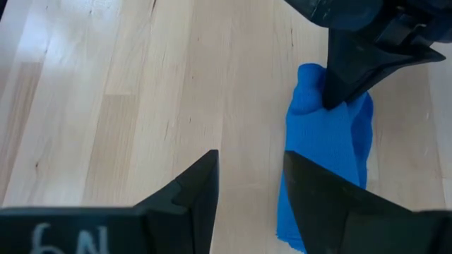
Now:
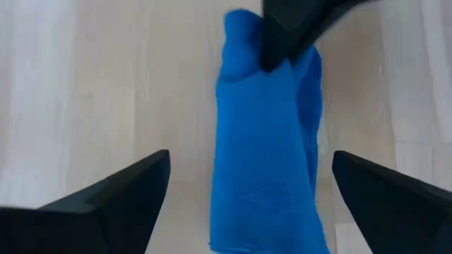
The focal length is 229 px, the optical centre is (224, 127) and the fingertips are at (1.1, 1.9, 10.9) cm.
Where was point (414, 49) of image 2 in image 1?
out of view
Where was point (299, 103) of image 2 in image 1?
[352, 135]
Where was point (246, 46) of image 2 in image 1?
[312, 90]
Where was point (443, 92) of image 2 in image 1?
out of view
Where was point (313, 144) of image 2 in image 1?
[363, 167]
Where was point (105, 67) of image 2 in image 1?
[203, 99]
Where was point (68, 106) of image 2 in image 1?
[175, 125]
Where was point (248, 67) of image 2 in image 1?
[312, 105]
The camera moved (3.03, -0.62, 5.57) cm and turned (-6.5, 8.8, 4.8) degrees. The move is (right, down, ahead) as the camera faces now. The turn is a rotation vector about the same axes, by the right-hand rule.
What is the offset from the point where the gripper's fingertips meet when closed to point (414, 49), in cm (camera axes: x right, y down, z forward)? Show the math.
Same point in image 1: out of view, so can't triangulate
Estimated depth ≈ 18.3 cm
Right of the camera ≈ 15.4 cm
Down from the camera ≈ -6.4 cm
From the fingertips = (right, down, depth) − fingertips = (15.4, -6.4, 18.3) − (1.1, 1.9, 10.9) = (14.3, -8.3, 7.4) cm
Between the fingers? no
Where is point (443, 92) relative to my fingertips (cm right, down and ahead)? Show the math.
Same point in image 1: out of view, so can't triangulate
Estimated depth ≈ 17.9 cm
Right of the camera ≈ 17.4 cm
Down from the camera ≈ -2.8 cm
From the fingertips = (right, down, depth) − fingertips = (17.4, -2.8, 17.9) − (1.1, 1.9, 10.9) = (16.3, -4.7, 7.0) cm
Between the fingers? no
